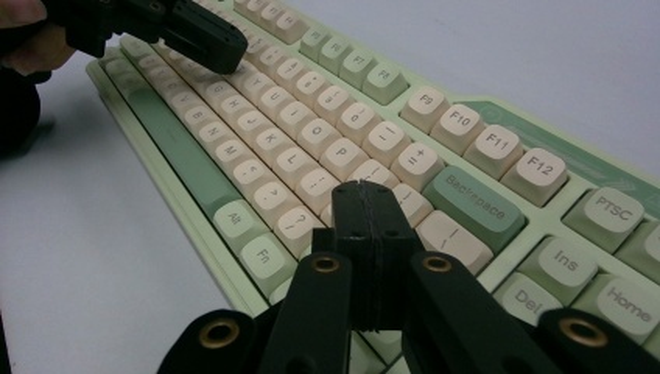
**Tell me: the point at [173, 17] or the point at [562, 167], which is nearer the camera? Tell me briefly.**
The point at [562, 167] is closer.

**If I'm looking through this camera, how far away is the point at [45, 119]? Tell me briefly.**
It's about 25.7 centimetres away.

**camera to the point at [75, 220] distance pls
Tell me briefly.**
I'd say 19.5 centimetres.

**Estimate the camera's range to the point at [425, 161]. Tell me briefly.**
Around 14.2 centimetres.

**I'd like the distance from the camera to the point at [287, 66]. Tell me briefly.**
Depth: 19.4 centimetres.

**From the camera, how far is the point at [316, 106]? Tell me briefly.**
17.7 centimetres, roughly.

